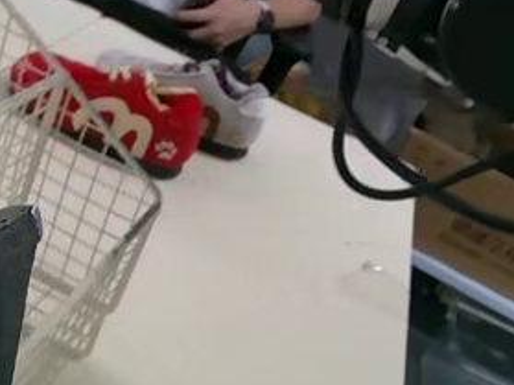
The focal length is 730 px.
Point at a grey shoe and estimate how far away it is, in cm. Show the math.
Position in the image: (234, 107)
Opposite edges: (116, 49), (258, 134)
Size in pixels = sqrt((258 - 116)^2 + (134 - 49)^2) = 165 px
Real size: about 15.0 cm
Distance from the camera = focal length * real size / size in pixels = 730 * 15.0 / 165 = 66.4 cm
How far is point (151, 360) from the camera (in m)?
0.412
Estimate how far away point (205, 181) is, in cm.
60.4
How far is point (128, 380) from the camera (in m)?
0.393
